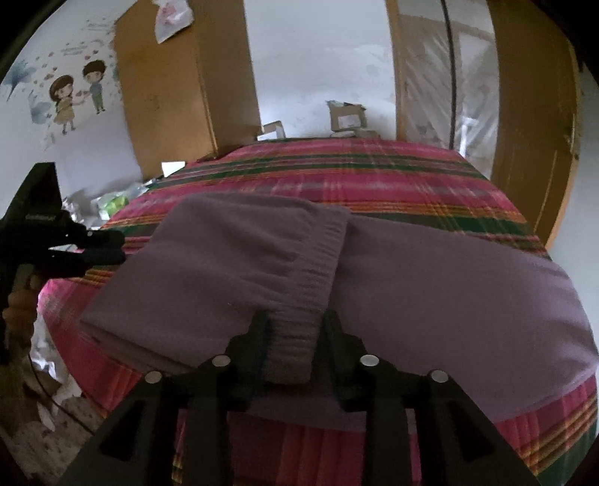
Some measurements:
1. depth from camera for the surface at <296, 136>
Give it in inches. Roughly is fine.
approx. 59 in
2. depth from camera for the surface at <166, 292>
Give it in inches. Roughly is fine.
approx. 6 in
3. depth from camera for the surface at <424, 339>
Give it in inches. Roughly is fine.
approx. 5 in
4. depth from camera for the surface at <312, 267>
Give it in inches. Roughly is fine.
approx. 6 in
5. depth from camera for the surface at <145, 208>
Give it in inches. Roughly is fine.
approx. 15 in
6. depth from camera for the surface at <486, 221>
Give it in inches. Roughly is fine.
approx. 9 in
